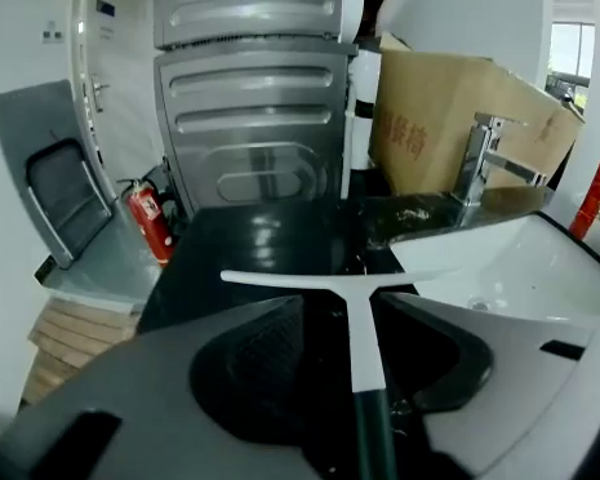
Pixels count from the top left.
What's the distance from my viewpoint to the surface at (350, 112)?
Options: 17.6 inches | 8.6 inches | 2.1 inches | 4.2 inches
Answer: 17.6 inches
Which one is deeper in the image, the surface at (230, 81) or the surface at (312, 172)?
Options: the surface at (230, 81) | the surface at (312, 172)
Answer: the surface at (312, 172)
Tell me how far into the scene the surface at (426, 109) sits, measured from the camera.
Options: 22.8 inches | 64.6 inches | 38.4 inches | 13.6 inches
Answer: 13.6 inches
Tell me: the surface at (280, 136) or the surface at (168, 250), which is nearer the camera?
Options: the surface at (168, 250) | the surface at (280, 136)
Answer: the surface at (280, 136)
Estimate the camera's range to the surface at (192, 116).
Options: 7.5 inches | 11.1 inches | 16.6 inches
Answer: 16.6 inches
